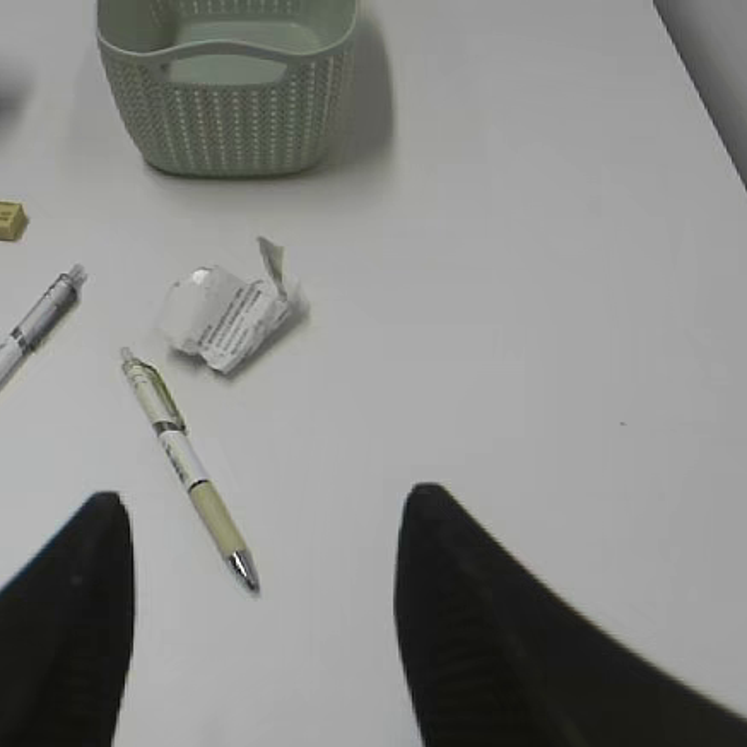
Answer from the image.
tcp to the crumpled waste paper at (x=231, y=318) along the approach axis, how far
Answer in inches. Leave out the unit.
11.8
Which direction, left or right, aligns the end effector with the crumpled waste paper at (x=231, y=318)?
left
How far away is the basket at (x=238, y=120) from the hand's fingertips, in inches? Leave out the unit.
15.6
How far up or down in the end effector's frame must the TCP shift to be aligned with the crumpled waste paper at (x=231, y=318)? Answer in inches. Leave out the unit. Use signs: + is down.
3.0
